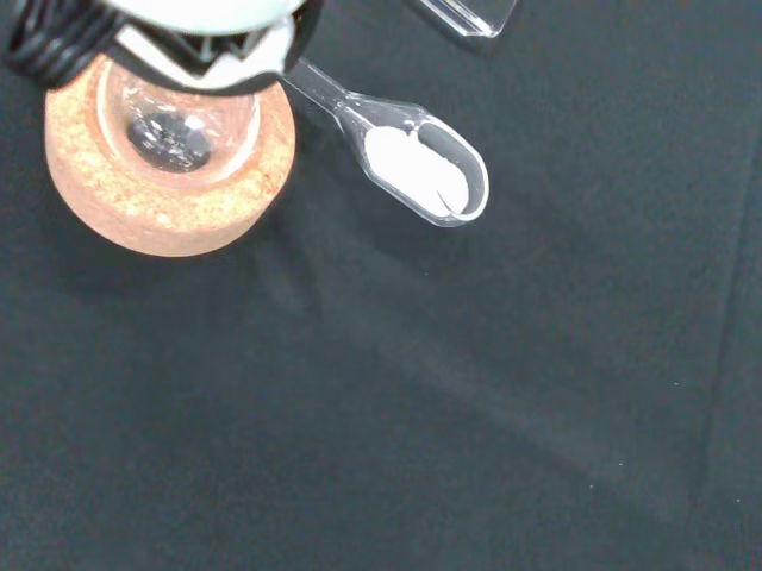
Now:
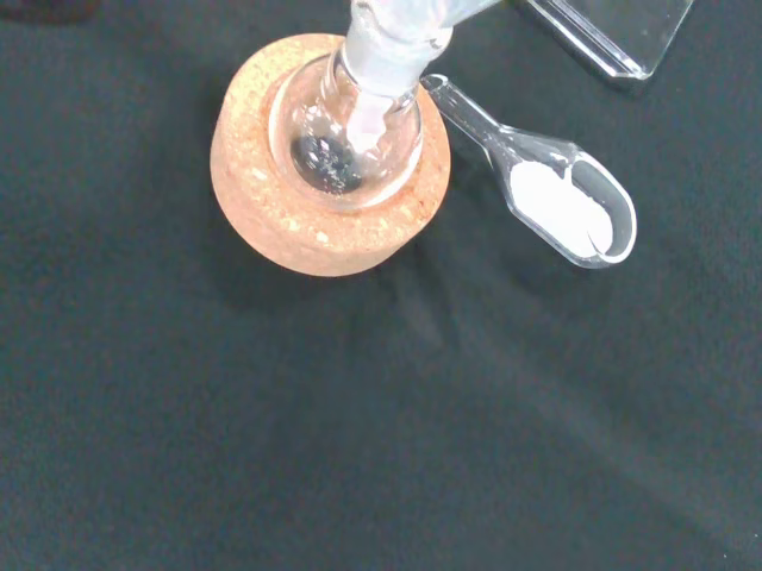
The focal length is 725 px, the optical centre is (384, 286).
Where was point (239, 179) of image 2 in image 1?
[69, 165]
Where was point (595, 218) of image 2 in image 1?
[450, 178]
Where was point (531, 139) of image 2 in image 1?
[378, 105]
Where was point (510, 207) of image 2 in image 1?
[366, 173]
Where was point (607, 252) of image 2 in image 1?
[463, 211]
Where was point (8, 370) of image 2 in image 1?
out of view
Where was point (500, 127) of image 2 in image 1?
[347, 94]
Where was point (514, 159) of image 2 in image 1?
[365, 126]
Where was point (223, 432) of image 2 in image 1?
[79, 422]
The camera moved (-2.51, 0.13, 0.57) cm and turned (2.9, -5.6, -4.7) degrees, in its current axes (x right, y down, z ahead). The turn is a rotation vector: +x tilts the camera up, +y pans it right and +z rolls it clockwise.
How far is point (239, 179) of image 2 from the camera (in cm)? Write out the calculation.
Match in image 1: (69, 165)
Lens distortion: small
Corrected for the turn = (69, 165) rotated by (-2.9, 5.6, 4.7) degrees = (161, 185)
Disparity in x = 161 - 239 = -78 px
Pixels from centre = 161 - 384 = -223 px
Depth = (focal length × move right - pixels from centre × move ahead) / disparity = (725 × (-2.51) - (-223) × 0.57) / (-78) = (-1819.75 - (-127.11)) / (-78) = -1692.64 / (-78) = 21.7 cm
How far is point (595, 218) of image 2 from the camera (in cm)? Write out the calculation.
Match in image 1: (450, 178)
Lens distortion: small
Corrected for the turn = (450, 178) rotated by (-2.9, 5.6, 4.7) degrees = (529, 223)
Disparity in x = 529 - 595 = -66 px
Pixels from centre = 529 - 384 = 145 px
Depth = (focal length × move right - pixels from centre × move ahead) / disparity = (725 × (-2.51) - 145 × 0.57) / (-66) = (-1819.75 - 82.65) / (-66) = -1902.4 / (-66) = 28.8 cm
